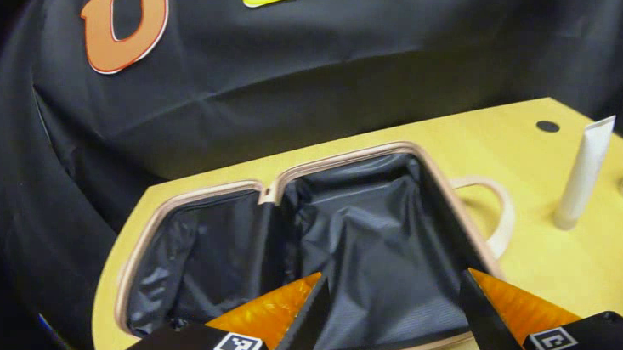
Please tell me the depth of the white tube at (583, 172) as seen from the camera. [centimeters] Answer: 16.3 cm
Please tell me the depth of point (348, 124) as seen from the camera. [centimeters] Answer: 55.4 cm
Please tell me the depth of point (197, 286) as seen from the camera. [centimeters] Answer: 30.5 cm
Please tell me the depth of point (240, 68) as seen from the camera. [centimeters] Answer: 48.4 cm
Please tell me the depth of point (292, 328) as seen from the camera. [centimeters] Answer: 9.3 cm
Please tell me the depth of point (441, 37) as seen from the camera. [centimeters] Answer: 42.0 cm
